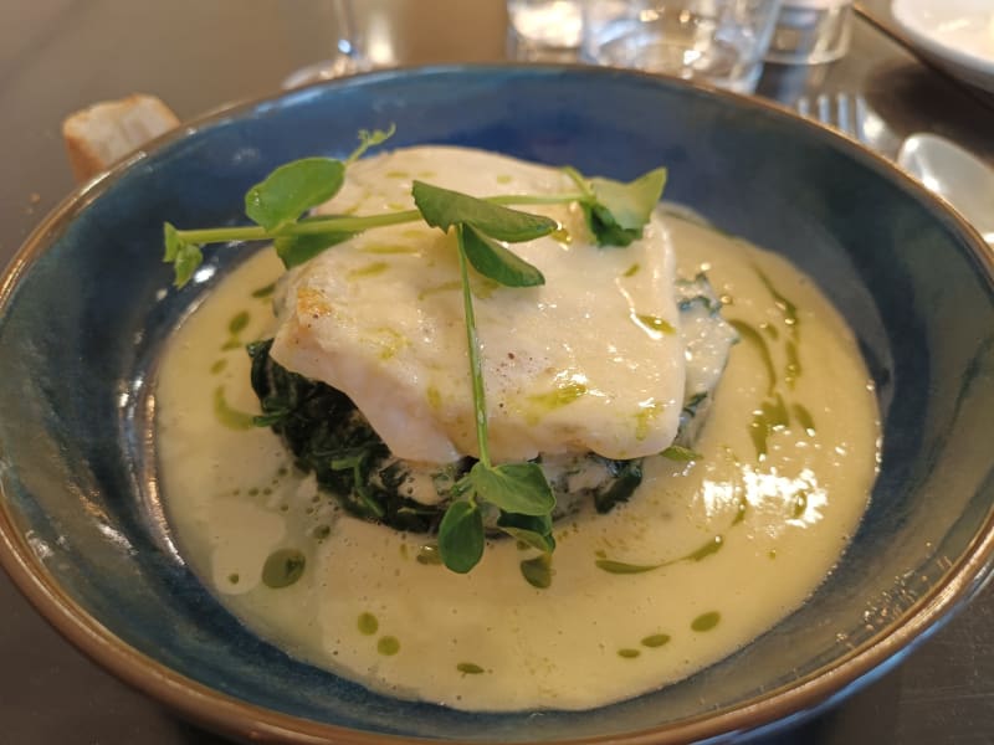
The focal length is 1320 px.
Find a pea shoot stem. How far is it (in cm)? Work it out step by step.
Location: (344, 224)
Edges: (180, 239), (579, 194)
Size in the image = √((579 - 180)² + (239 - 194)²) = 402 px
True size ≈ 8.5 cm
Distance = focal length × true size / size in the image = 1320 × 8.5 / 402 = 27.9 cm
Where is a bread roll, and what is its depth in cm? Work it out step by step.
Location: (113, 132)
Edges: (68, 153), (167, 106)
Size in the image = √((167 - 68)² + (153 - 106)²) = 110 px
True size ≈ 2.9 cm
Distance = focal length × true size / size in the image = 1320 × 2.9 / 110 = 34.8 cm
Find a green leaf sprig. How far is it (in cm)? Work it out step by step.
Location: (474, 250)
Edges: (328, 160), (552, 548)
Size in the image = √((552 - 328)² + (548 - 160)²) = 448 px
True size ≈ 9.2 cm
Distance = focal length × true size / size in the image = 1320 × 9.2 / 448 = 27.1 cm
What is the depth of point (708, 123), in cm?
34.6
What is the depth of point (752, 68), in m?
0.42
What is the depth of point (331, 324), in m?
0.26
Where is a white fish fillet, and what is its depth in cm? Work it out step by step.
Location: (526, 337)
Edges: (287, 277), (682, 374)
Size in the image = √((682 - 287)² + (374 - 277)²) = 407 px
True size ≈ 8.1 cm
Distance = focal length × true size / size in the image = 1320 × 8.1 / 407 = 26.3 cm
